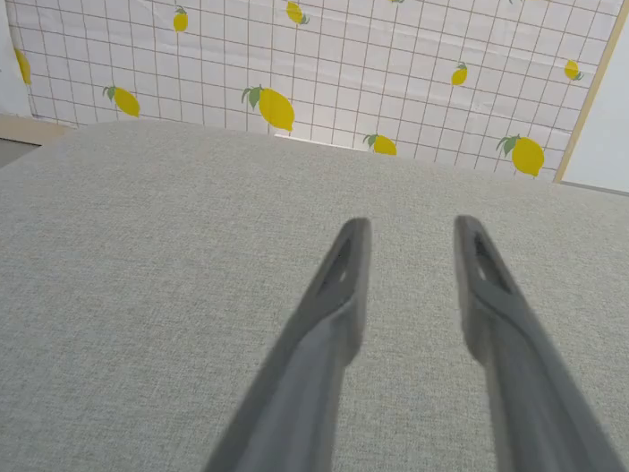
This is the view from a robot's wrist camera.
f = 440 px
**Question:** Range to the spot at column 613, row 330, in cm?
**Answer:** Around 26.7 centimetres

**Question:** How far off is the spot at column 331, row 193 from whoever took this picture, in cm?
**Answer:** Around 38.7 centimetres

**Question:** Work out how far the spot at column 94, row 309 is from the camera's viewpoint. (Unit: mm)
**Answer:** Around 274 millimetres

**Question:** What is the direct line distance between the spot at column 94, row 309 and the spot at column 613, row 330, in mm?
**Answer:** Around 323 millimetres

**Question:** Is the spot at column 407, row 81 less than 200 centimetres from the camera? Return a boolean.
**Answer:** True

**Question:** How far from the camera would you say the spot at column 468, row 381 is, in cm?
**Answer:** Around 23.7 centimetres

